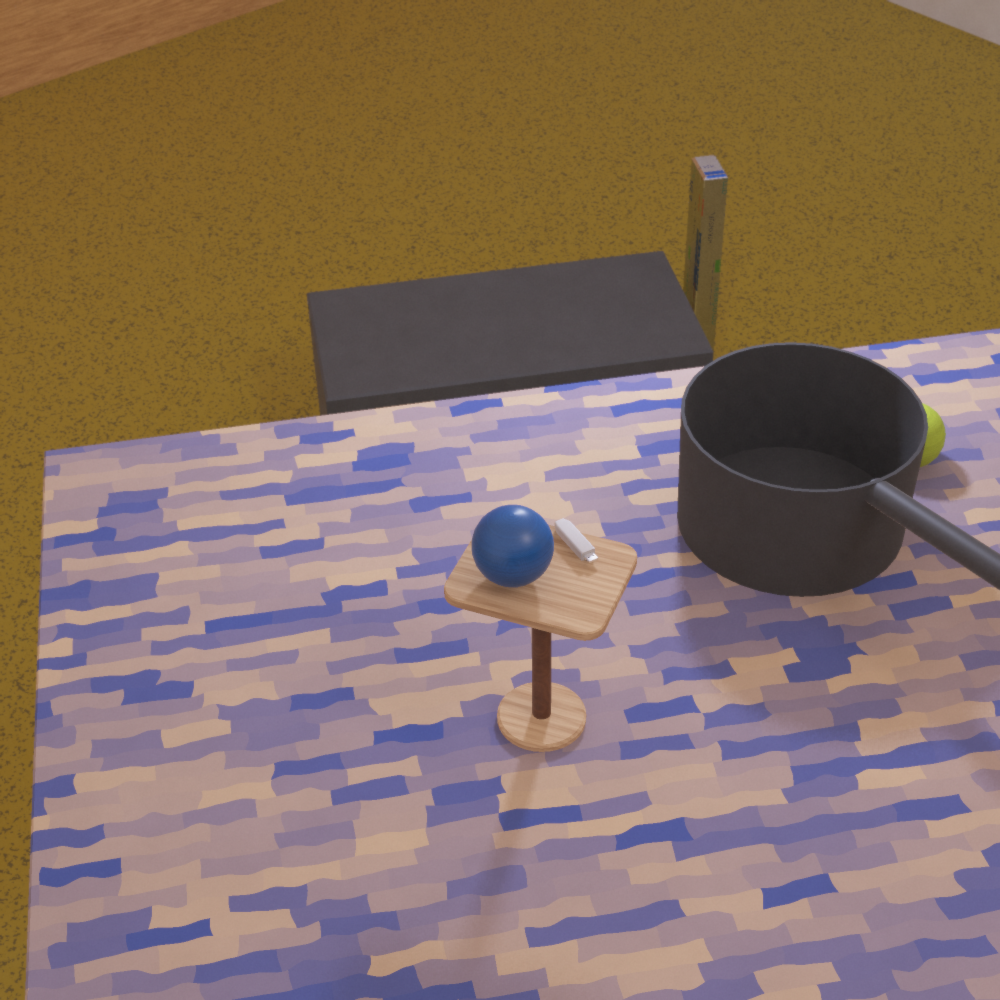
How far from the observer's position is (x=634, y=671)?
1.281 meters

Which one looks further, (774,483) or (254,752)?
(774,483)

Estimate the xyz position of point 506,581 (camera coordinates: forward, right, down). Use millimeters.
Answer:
(1107, 4, 55)

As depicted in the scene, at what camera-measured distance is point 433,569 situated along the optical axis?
4.508ft

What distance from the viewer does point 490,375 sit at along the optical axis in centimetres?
257.3

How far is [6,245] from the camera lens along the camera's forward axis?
3.555m

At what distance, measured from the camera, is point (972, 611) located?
1325 millimetres

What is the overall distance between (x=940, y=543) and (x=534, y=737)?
33.3 cm

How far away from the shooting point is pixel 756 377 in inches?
56.33

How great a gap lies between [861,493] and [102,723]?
61.1 centimetres

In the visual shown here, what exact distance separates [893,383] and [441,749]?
0.497 m

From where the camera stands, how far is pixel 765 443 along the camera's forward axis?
1.480 m

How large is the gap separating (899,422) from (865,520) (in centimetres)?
13.3

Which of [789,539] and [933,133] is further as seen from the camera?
[933,133]

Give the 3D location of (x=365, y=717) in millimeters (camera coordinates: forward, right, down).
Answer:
(1250, -103, 166)

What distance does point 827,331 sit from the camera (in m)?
3.255

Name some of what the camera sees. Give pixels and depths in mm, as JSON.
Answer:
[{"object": "plug", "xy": [575, 540], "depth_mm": 1155}]

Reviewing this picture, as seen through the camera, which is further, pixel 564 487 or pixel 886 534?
pixel 564 487
